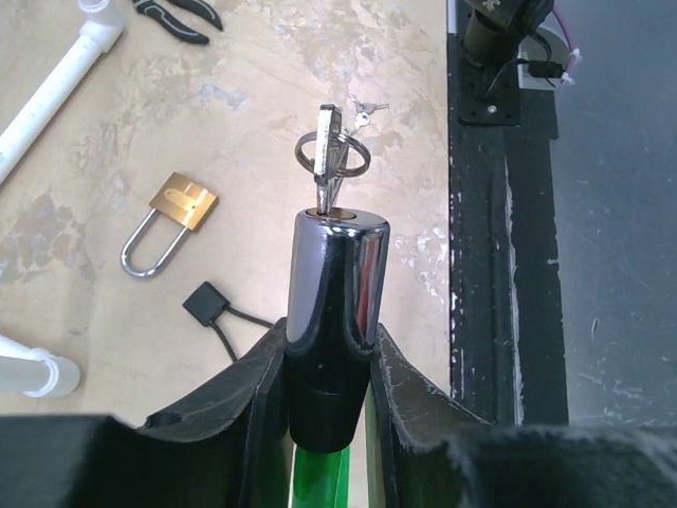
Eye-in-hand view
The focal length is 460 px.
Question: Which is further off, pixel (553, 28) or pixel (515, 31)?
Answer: Pixel (553, 28)

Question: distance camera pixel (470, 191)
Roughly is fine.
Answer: 19 inches

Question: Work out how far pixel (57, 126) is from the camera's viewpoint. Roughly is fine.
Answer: 21 inches

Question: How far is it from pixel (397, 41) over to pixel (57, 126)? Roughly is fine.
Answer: 16 inches

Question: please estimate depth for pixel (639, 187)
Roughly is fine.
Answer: 19 inches

